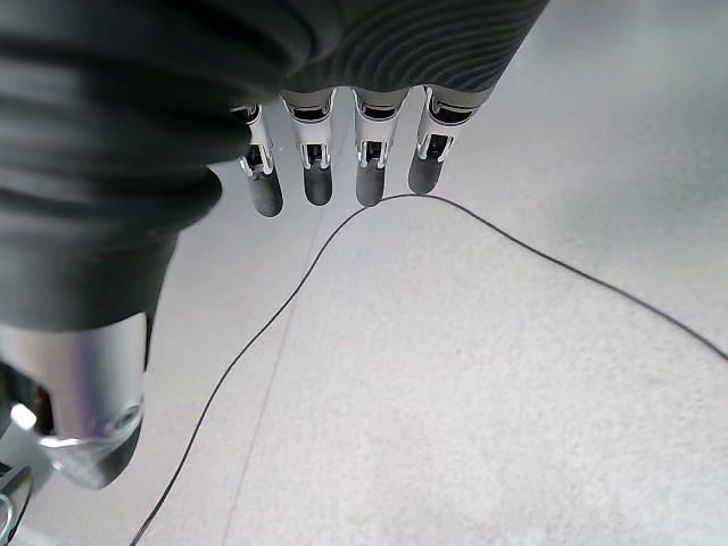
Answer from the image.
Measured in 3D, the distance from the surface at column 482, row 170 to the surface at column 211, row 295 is 63.7 cm.
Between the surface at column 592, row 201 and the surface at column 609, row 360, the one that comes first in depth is the surface at column 609, row 360.
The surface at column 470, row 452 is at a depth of 48.2 cm.
